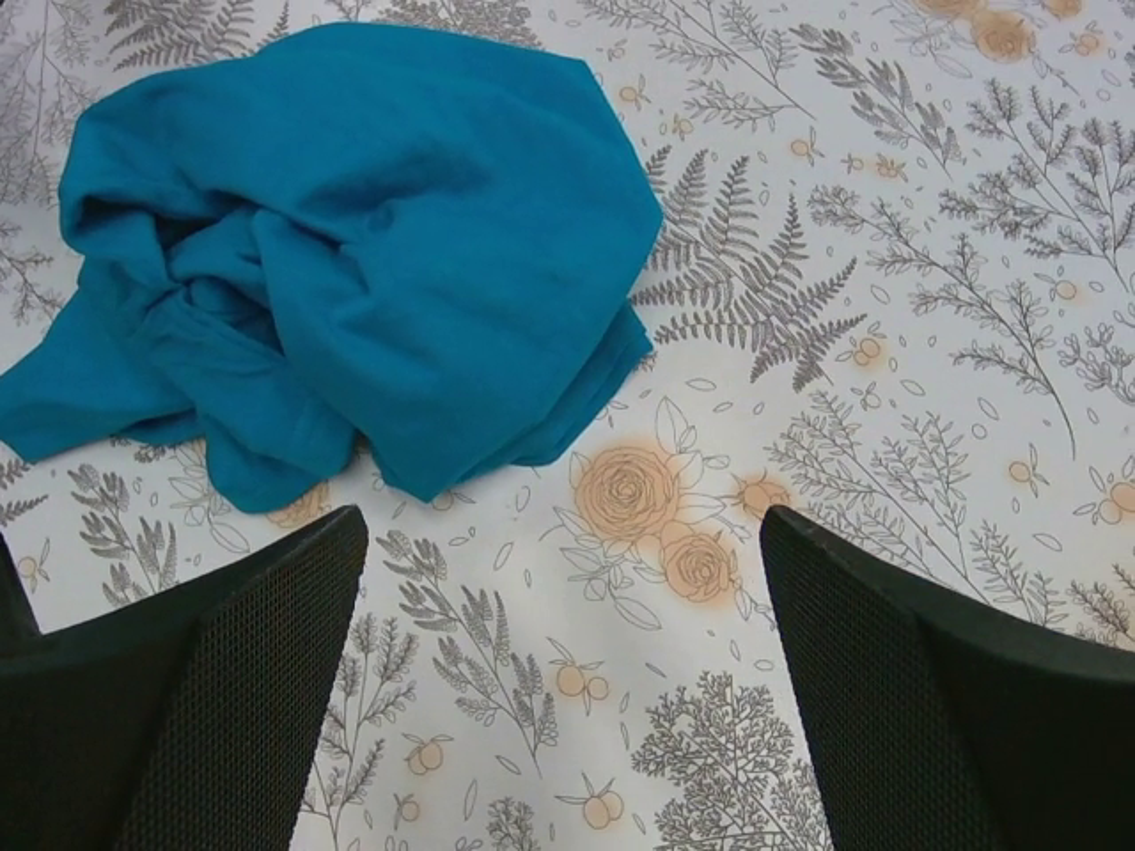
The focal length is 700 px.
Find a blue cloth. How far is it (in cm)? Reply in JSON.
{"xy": [380, 231], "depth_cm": 23.5}
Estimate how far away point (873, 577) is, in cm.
10.3
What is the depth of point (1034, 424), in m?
0.290
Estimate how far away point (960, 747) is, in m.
0.073
